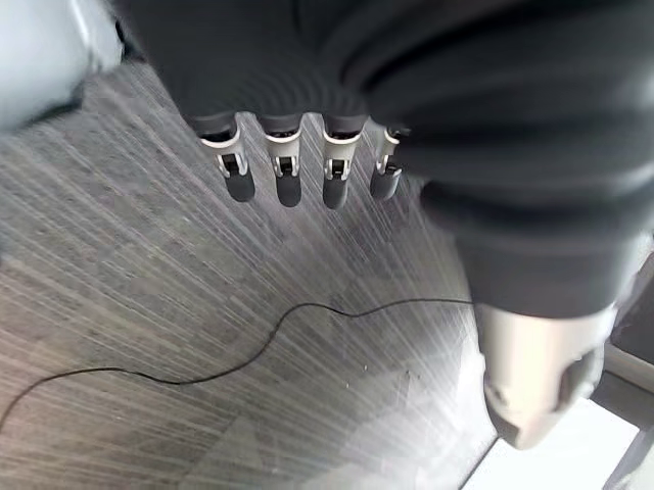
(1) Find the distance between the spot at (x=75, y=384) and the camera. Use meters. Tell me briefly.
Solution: From where the picture was taken, the spot at (x=75, y=384) is about 0.703 meters away.
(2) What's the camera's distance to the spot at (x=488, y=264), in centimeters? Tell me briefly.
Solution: The depth of the spot at (x=488, y=264) is 6.5 centimeters.
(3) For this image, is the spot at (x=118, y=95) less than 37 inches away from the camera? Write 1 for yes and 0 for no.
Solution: 1
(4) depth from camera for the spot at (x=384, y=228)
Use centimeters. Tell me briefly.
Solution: The spot at (x=384, y=228) lies at roughly 87.7 centimeters from the camera.
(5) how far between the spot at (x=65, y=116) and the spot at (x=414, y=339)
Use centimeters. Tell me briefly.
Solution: The 3D distance between the spot at (x=65, y=116) and the spot at (x=414, y=339) comes to 114.7 centimeters.
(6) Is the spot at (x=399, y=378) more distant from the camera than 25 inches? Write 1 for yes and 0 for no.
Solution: 1
